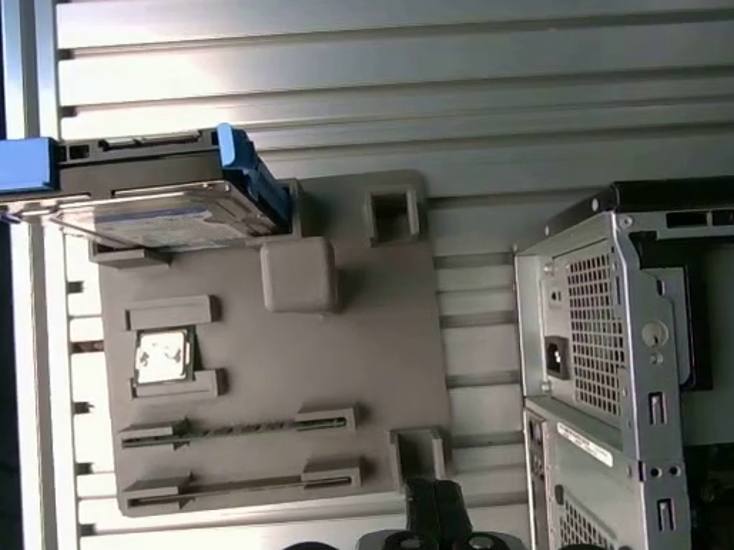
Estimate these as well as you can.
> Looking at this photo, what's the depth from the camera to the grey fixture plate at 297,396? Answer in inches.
14 in.
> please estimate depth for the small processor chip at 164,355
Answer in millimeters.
360 mm.
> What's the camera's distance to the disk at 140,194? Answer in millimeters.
229 mm.
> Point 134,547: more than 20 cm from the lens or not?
Yep.
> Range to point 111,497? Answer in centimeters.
37 cm.
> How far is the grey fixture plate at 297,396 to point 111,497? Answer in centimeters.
14 cm.
